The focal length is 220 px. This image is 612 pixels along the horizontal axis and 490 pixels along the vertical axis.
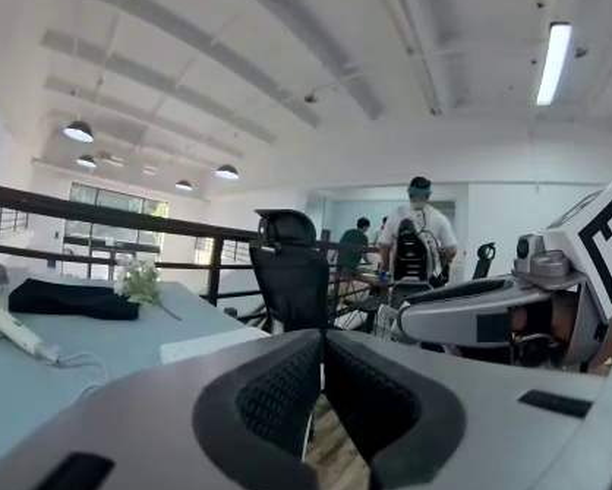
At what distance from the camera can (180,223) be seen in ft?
3.49

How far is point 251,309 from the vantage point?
3.20 m

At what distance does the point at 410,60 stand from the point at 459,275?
335.4 cm

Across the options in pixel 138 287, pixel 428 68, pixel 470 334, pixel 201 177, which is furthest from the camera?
pixel 201 177

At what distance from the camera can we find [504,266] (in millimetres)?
2520

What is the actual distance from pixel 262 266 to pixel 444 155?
11.569 ft

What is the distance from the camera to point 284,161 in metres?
5.10

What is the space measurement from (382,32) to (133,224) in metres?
3.23

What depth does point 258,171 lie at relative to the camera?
5.62 m

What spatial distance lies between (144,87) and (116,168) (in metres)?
2.67

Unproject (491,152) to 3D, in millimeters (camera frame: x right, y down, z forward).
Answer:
(2878, -1378, 2588)

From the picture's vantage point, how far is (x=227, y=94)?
12.416 ft

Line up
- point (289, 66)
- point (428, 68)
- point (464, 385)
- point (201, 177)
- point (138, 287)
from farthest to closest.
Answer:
point (201, 177) > point (289, 66) > point (428, 68) > point (138, 287) > point (464, 385)

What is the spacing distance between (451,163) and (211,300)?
12.309 feet

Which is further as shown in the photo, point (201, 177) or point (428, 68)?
point (201, 177)

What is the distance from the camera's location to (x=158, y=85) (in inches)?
125.16

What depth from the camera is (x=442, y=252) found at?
4.770ft

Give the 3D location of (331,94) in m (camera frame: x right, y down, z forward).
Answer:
(0.432, -2.682, 3.381)

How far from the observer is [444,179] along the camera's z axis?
3.06 metres

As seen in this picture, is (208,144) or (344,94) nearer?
(344,94)

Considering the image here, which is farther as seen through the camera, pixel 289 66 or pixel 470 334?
pixel 289 66

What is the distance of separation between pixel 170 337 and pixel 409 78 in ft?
12.85

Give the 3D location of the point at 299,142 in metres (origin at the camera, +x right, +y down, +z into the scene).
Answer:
(-0.176, -2.418, 4.871)
